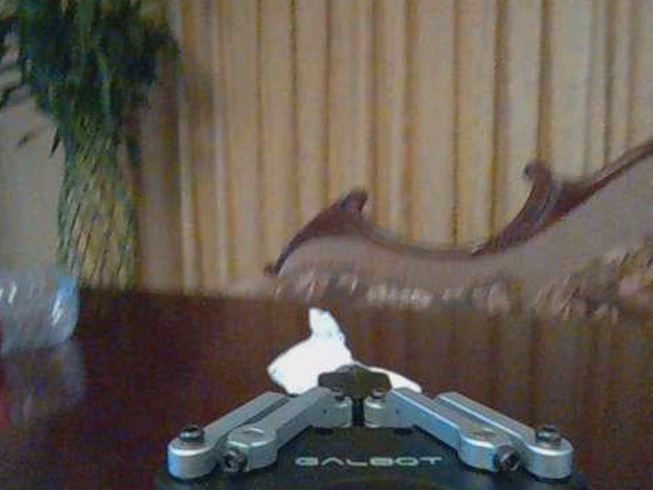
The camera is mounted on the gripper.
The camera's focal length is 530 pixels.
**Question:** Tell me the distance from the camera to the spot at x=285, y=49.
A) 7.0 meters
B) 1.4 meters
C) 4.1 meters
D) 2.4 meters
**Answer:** D

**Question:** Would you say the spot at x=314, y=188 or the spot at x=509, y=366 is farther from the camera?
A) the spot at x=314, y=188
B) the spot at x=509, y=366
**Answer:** A

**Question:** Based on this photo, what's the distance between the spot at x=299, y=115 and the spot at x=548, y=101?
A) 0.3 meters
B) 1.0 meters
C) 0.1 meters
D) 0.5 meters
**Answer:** B

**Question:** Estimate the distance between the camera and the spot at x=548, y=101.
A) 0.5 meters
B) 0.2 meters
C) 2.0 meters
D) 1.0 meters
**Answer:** C

